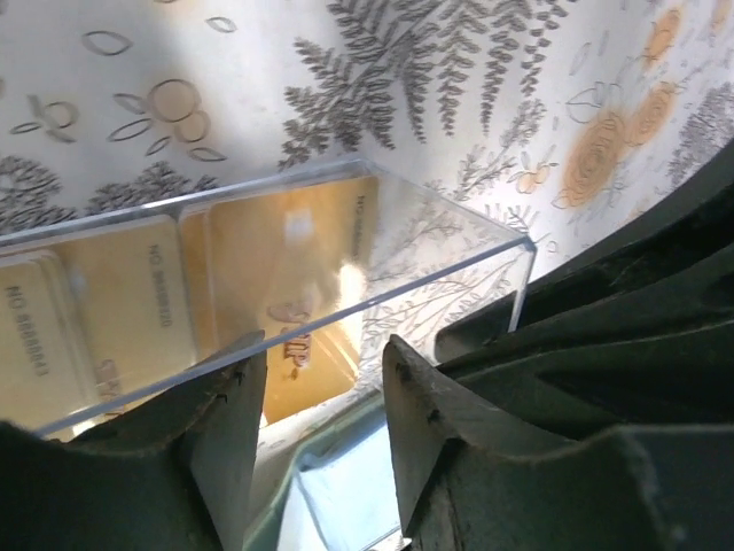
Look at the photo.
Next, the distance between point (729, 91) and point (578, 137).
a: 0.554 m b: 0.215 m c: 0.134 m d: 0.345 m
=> c: 0.134 m
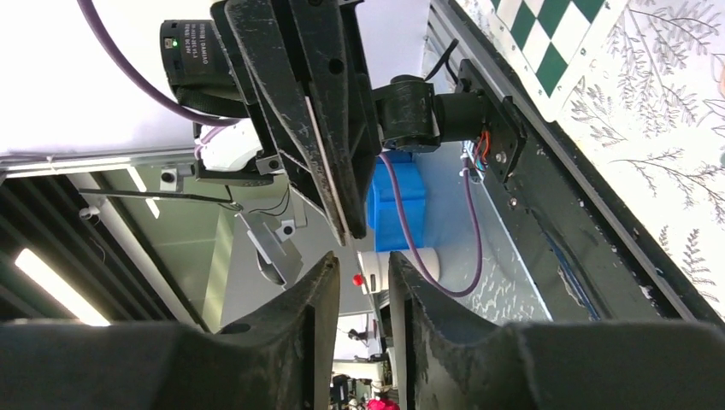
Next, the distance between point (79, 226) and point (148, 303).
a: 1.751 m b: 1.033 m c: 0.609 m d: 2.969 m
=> b: 1.033 m
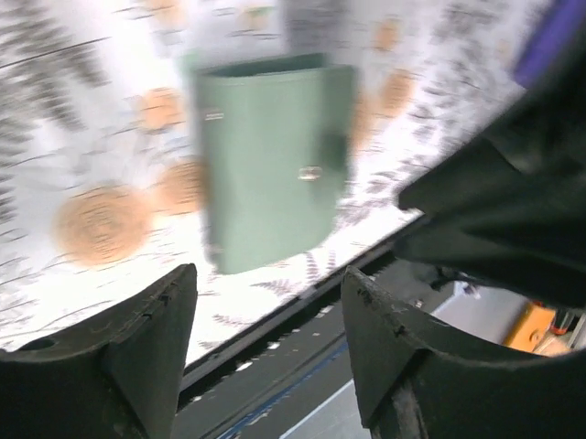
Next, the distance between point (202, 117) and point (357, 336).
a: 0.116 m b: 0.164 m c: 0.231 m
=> a: 0.116 m
